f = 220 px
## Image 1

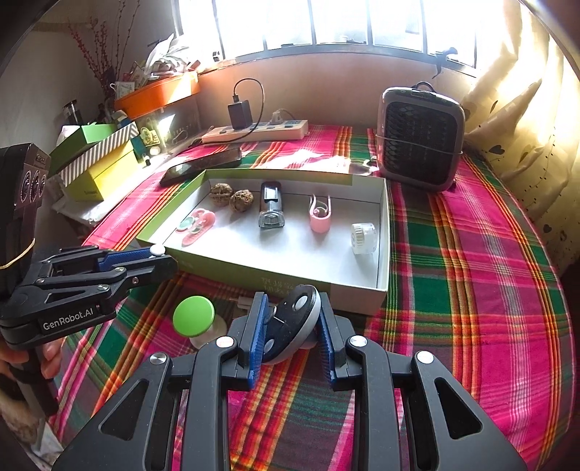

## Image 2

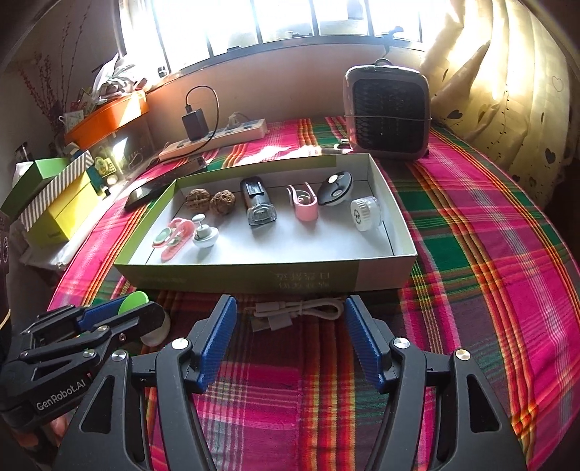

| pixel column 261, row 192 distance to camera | 213 mm |
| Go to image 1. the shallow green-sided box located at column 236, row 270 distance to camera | 164 mm |
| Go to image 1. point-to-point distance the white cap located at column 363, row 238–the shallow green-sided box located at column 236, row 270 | 105 mm |
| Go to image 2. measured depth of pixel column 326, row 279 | 136 mm |
